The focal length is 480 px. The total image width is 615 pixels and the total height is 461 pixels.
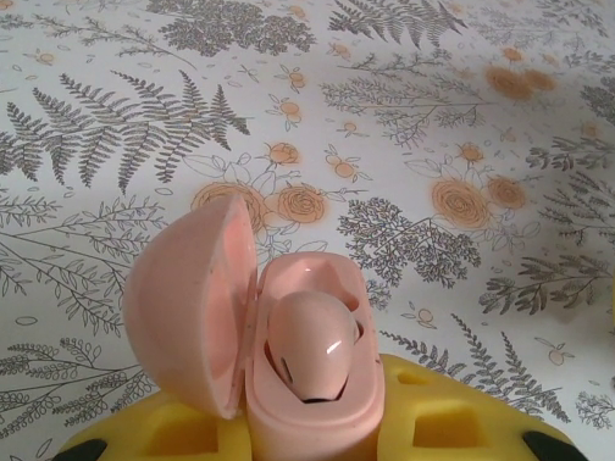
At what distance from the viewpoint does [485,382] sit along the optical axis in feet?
0.765

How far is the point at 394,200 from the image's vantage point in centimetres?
29.2

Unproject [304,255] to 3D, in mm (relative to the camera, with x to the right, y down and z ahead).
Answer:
(-1, 5, 95)

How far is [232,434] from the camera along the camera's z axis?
6.5cm

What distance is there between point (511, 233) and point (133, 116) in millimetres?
244

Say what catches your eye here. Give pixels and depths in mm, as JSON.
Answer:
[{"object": "pink charging case", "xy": [319, 410], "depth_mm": 63}]

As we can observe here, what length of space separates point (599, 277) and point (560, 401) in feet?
0.323

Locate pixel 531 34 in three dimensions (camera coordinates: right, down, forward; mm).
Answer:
(233, -204, 484)

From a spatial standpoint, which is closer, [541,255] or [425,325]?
[425,325]

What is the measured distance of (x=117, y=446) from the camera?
6.3cm

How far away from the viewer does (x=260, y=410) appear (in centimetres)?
6.4

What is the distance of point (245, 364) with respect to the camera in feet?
0.233

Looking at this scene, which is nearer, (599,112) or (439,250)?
(439,250)

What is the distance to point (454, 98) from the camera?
1.236ft

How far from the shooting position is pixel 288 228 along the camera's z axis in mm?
259

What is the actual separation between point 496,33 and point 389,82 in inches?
7.01

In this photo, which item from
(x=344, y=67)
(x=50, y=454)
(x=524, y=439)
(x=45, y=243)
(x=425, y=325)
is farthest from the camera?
(x=344, y=67)

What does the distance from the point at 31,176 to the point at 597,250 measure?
0.340m
